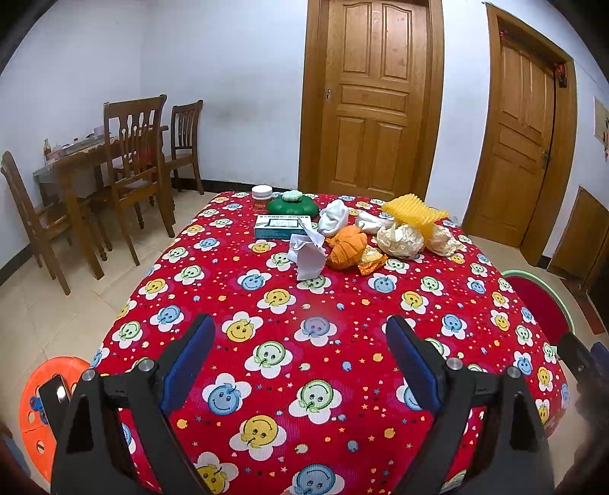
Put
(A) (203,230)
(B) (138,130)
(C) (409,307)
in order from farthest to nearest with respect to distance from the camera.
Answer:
(B) (138,130), (A) (203,230), (C) (409,307)

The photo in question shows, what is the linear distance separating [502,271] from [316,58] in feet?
6.762

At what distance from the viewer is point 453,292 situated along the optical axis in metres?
0.265

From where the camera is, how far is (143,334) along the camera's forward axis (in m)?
0.194

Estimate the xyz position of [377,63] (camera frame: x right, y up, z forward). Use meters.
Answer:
(0.566, 1.415, 1.263)

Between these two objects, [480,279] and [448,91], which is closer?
[480,279]

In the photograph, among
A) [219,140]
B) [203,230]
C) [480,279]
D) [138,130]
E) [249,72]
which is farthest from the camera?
[219,140]

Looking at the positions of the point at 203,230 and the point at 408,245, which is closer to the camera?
the point at 408,245

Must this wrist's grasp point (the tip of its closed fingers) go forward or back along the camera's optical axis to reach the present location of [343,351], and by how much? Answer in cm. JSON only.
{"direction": "forward", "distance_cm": 6.7}

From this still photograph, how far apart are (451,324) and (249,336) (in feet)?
0.721

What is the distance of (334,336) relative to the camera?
0.695ft

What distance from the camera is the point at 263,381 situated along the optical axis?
0.170 metres

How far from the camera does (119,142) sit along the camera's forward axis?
2.664 ft

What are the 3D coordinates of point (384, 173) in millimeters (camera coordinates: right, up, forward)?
(657, 626, 1706)

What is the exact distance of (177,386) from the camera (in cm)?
6.4

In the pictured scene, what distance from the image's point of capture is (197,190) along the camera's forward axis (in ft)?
7.006

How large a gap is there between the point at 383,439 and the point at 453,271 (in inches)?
10.71

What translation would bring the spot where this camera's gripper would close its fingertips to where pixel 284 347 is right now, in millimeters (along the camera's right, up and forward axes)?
(-15, -52, 70)

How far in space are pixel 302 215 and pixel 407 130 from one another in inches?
62.42

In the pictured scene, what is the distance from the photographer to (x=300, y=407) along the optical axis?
0.496 feet

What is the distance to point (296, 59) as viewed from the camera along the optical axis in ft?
4.141

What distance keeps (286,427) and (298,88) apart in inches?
71.14

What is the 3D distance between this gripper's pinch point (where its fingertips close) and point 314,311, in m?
0.113

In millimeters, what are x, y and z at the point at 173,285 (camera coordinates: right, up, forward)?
(-160, -42, 261)

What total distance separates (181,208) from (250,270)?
184.9cm

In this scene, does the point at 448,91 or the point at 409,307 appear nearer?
the point at 409,307

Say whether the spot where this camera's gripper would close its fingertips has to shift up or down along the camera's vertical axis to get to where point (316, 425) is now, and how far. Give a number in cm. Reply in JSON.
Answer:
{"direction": "down", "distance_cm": 9.3}
